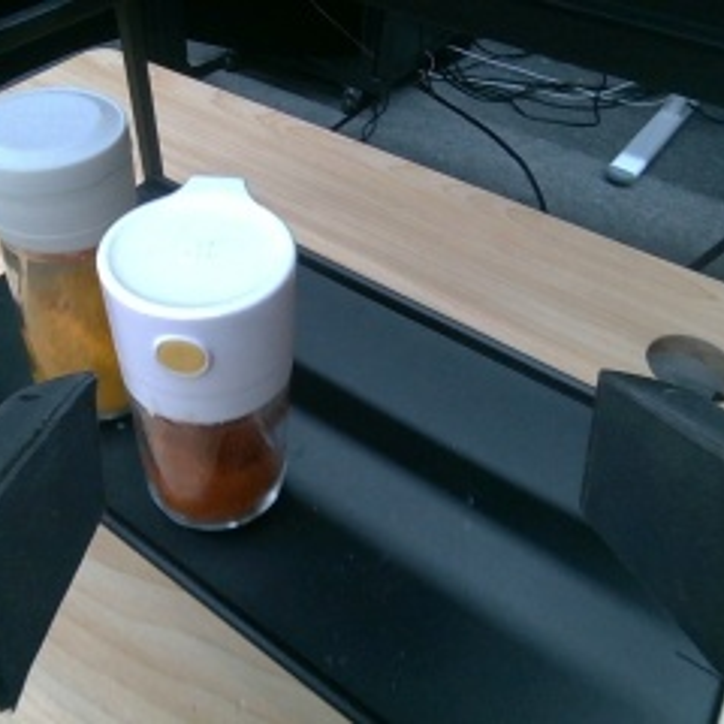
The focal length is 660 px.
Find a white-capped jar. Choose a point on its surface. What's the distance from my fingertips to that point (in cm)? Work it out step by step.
Where the fingertips would meet: pixel (331, 400), depth ≈ 11.2 cm
White-capped jar: pixel (197, 254), depth ≈ 19.6 cm
Ahead = object depth − fingertip depth = 19.6 − 11.2 = 8.4 cm
Right of the fingertips ≈ -3.3 cm
Down from the fingertips ≈ -3.8 cm
Distance = √(ahead² + right² + down²) = √(8.4² + (-3.3)² + (-3.8)²) = 9.8 cm
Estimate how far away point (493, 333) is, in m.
0.374
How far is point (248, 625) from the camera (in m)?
0.246
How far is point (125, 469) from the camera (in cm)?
29.6
